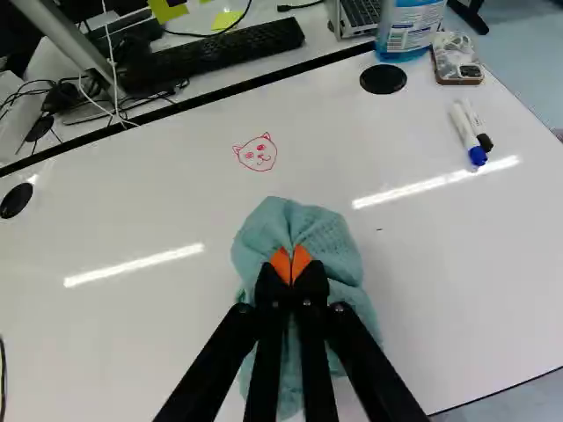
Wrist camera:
Query: Is the red cat-face drawing at pixel x=257, y=154's width bigger than 20 cm? Reply YES or NO.
Result: NO
Query: So how far away from us is the phone at pixel x=456, y=61 in this picture, in cm?
Result: 39.7 cm
Query: For my depth test, please say which of the keyboard at pixel x=220, y=52 and the red cat-face drawing at pixel x=257, y=154 is the farther object.
Result: The keyboard
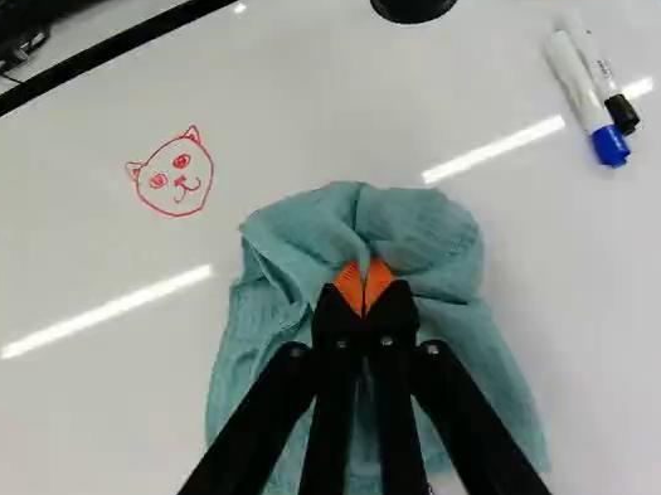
Query: So how far away from us is the red cat-face drawing at pixel x=175, y=179 in this picture, in cm?
Result: 27.1 cm
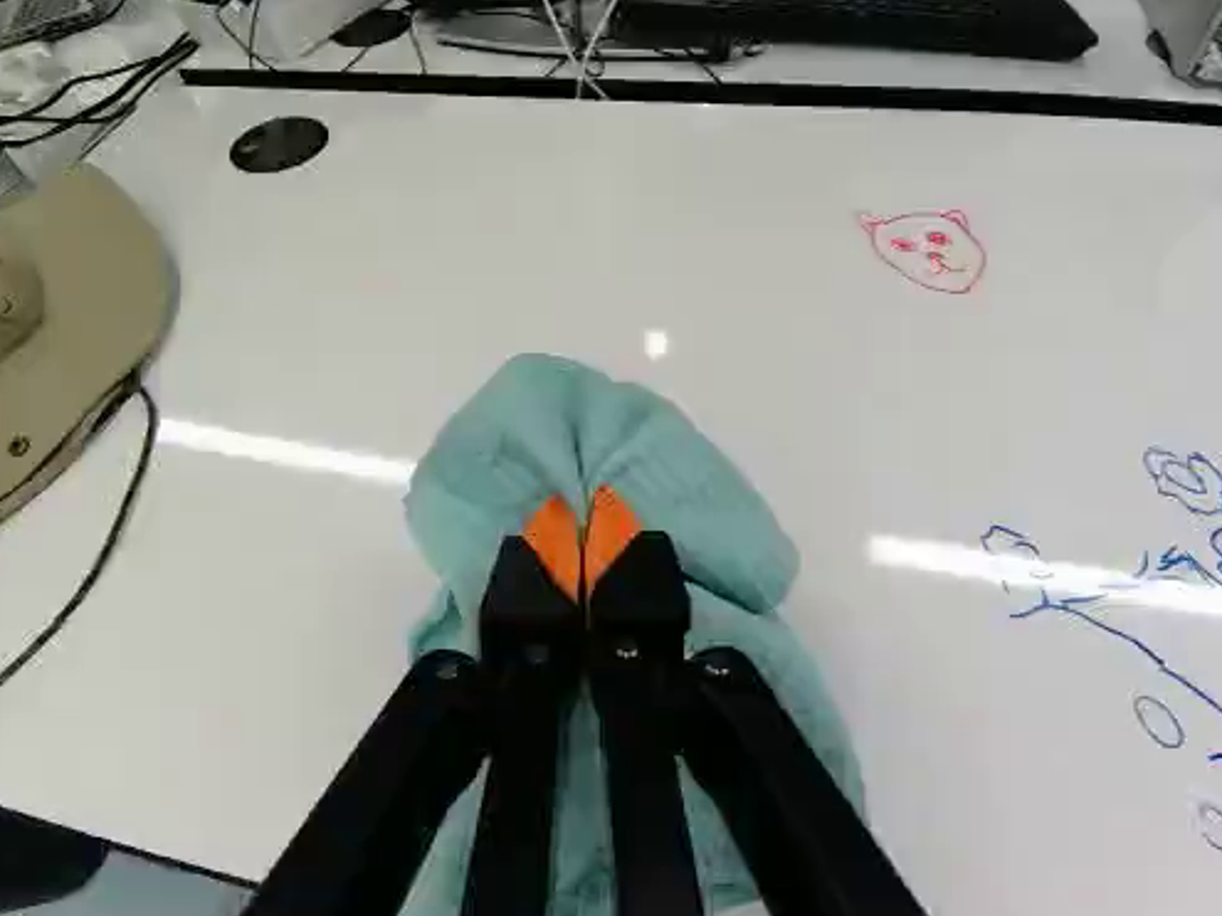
Query: So how far away from us is the towel at pixel x=551, y=428 in this picture, in cm?
Result: 20.4 cm
